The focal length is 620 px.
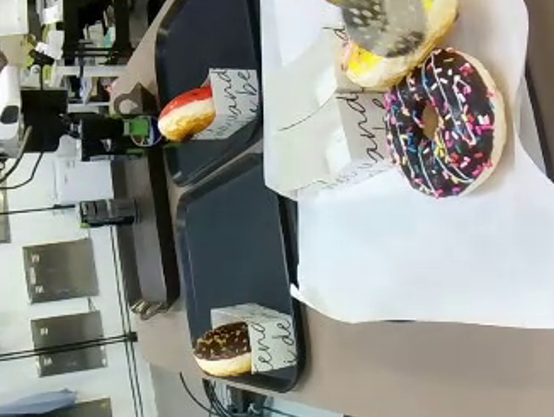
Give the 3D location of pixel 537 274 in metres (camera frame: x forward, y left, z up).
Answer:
(0.307, -0.138, -0.032)

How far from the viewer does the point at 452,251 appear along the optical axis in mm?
366

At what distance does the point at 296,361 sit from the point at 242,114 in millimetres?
247

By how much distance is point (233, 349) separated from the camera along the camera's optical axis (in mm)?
583

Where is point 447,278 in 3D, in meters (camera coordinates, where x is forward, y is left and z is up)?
(0.371, -0.106, -0.041)

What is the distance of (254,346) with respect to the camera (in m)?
0.574

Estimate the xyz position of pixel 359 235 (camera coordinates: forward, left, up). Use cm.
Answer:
(44.8, -6.0, -1.9)

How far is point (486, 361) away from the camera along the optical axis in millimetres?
388

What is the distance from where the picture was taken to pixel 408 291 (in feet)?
1.319

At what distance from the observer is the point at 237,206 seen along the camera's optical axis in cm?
65.8

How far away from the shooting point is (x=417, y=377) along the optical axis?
0.452 meters

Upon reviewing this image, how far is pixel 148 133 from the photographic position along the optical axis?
2.784ft

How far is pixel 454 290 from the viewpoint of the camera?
367 millimetres
